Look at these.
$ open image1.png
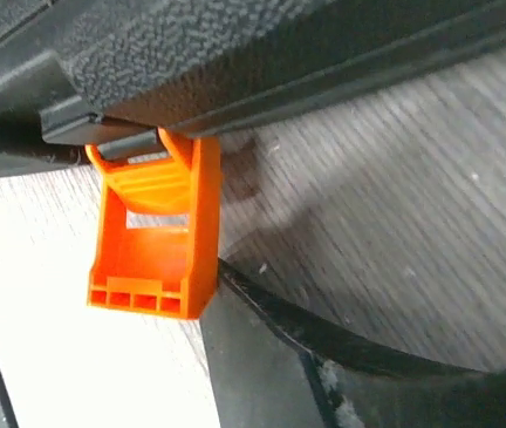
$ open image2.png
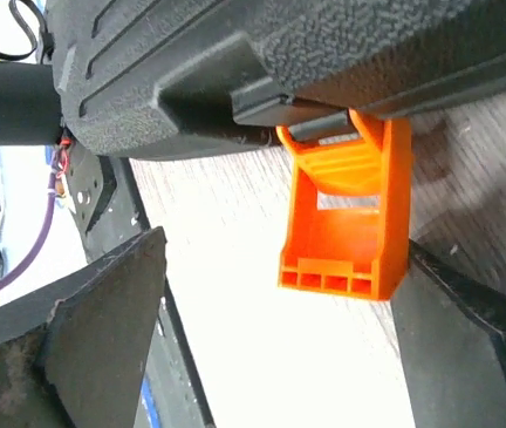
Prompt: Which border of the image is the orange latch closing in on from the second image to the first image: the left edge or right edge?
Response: Left edge

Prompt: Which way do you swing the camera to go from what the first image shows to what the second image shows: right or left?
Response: Left

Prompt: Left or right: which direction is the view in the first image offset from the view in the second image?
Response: Right

